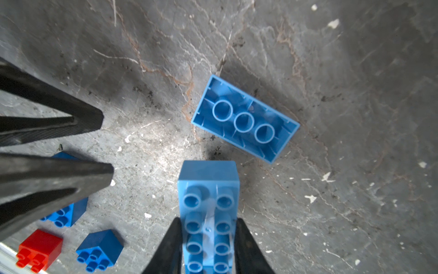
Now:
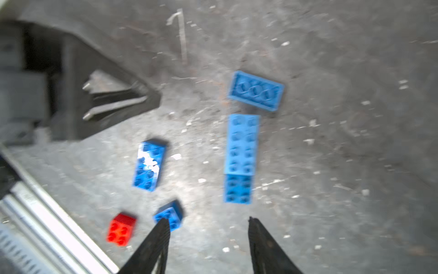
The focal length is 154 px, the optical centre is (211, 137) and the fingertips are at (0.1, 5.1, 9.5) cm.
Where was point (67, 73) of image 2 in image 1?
out of view
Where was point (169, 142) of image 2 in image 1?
[95, 161]
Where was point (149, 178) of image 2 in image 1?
[62, 215]
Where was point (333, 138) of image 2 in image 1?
[348, 202]
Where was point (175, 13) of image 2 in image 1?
out of view
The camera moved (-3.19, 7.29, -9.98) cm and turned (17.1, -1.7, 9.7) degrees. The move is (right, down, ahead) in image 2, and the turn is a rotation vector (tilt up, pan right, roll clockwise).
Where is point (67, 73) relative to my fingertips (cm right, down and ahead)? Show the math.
In image 1: out of view, so can't triangulate
Depth: about 10.0 cm
Right of the camera: about -9.3 cm
Down from the camera: about -3.9 cm
Offset = (right, down, depth) - fingertips = (-9.3, -3.9, 10.0) - (0.1, 5.1, 9.5) = (-9.4, -9.0, 0.5) cm
Would the fingertips close on that exact spot? no
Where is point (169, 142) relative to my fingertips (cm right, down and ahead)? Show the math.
In image 1: (95, 161)
Lens distortion: small
Corrected for the turn = (95, 161) rotated by (-17.1, 1.7, -9.7) degrees = (99, 232)
Disparity in y = 232 - 142 = 90 px
Pixels from centre = 232 - 137 = 95 px
Depth = (focal length * move down - pixels from centre * move ahead) / disparity = (154 * 7.29 - 95 * (-9.98)) / 90 = (1122.66 - (-948.1)) / 90 = 2070.76 / 90 = 23.0 cm
Right of the camera = (x - centre x) * depth / focal length = (169 - 211) * 23.0 / 154 = -6.3 cm
Down from the camera = (y - centre y) * depth / focal length = (142 - 137) * 23.0 / 154 = 0.7 cm
Offset = (right, down, depth) - fingertips = (-6.3, 0.7, 23.0) - (0.1, 5.1, 9.5) = (-6.4, -4.4, 13.5) cm
Would the fingertips close on that exact spot? no
